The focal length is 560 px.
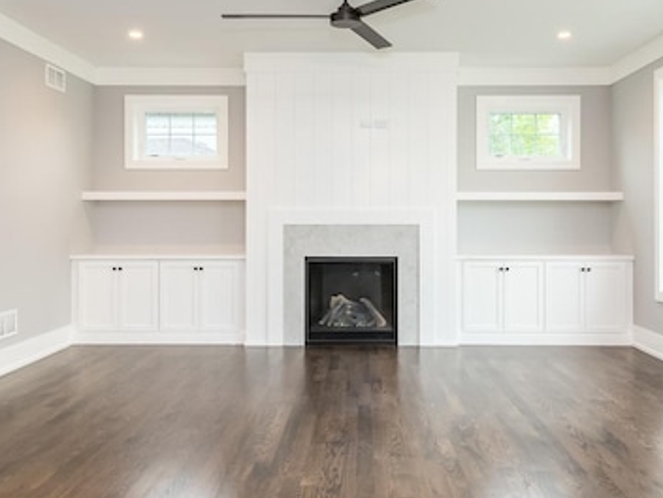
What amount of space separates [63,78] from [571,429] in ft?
16.9

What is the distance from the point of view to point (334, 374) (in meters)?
4.44

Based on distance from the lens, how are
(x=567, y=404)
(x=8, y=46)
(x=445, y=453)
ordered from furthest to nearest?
(x=8, y=46) → (x=567, y=404) → (x=445, y=453)

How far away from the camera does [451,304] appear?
5.45 metres

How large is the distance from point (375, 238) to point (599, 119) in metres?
2.75

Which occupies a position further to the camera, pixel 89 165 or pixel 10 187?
pixel 89 165

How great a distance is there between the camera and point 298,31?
4635 mm

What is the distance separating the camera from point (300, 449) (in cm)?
294

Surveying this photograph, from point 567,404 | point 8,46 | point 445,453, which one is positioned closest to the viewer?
point 445,453

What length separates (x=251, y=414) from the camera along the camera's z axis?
353 centimetres

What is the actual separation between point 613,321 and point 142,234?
194 inches

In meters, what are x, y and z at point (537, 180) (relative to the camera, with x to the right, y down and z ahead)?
(2.23, -0.74, 5.89)

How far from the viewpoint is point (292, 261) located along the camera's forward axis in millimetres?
5465

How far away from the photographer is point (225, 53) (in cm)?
531

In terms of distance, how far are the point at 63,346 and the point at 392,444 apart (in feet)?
12.4

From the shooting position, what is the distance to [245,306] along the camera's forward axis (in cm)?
553

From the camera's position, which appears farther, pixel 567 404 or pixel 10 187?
pixel 10 187

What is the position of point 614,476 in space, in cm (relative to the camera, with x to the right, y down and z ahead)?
(131, 105, 256)

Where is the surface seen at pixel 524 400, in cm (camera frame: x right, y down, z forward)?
(130, 101, 371)

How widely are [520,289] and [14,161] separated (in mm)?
4665

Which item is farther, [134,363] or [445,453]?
[134,363]

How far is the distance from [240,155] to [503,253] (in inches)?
118

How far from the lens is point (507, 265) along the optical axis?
5479 mm
